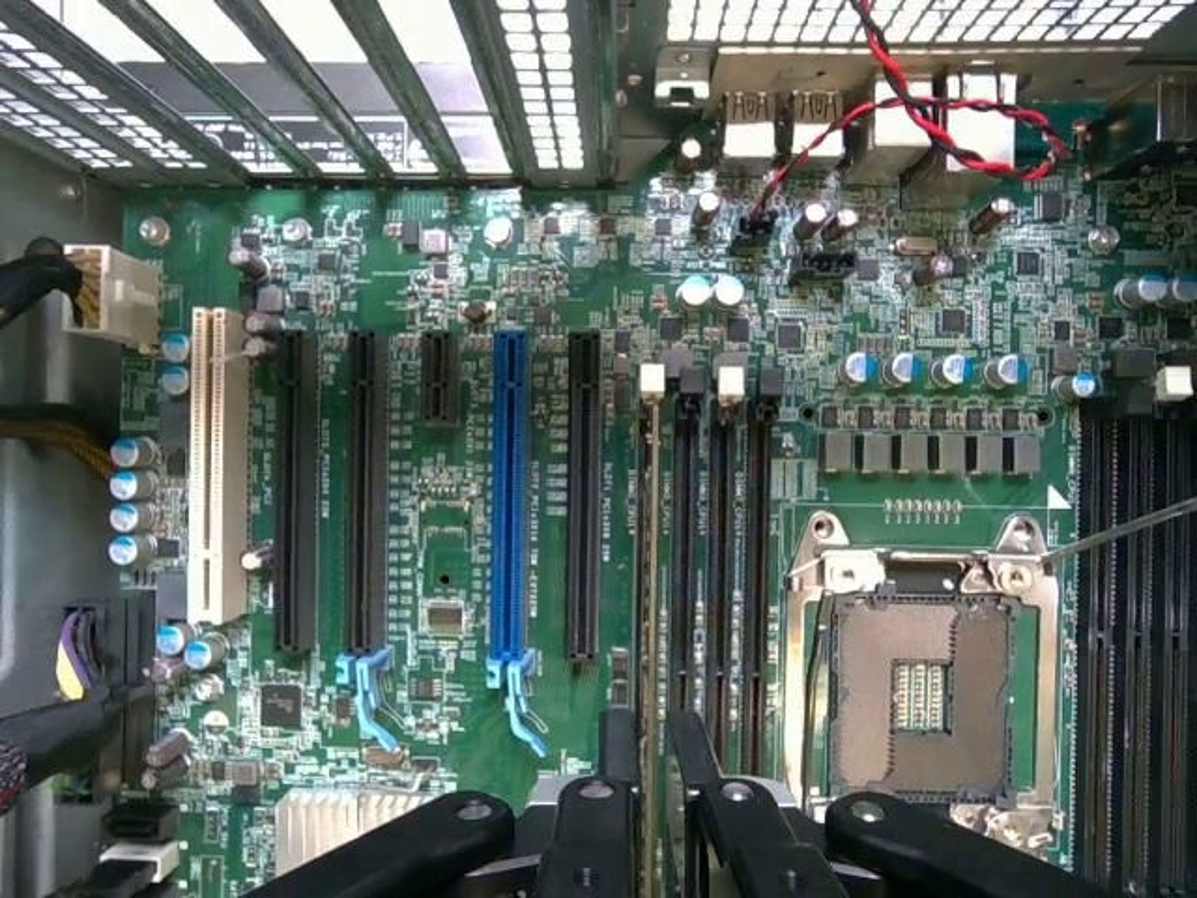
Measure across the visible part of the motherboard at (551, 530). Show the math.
Real size: about 27.2 cm
Edges: (122, 534), (1078, 526)
Apparent size = sqrt((1078 - 122)^2 + (534 - 526)^2) = 956 px
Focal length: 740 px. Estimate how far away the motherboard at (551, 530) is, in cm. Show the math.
Depth = focal length * real size / apparent size = 740 * 27.2 / 956 = 21.1 cm
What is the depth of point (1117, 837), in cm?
20.4
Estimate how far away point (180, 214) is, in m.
0.21
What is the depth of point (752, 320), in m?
0.21
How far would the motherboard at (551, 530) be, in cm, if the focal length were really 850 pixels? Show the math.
Depth = focal length * real size / apparent size = 850 * 27.2 / 956 = 24.2 cm
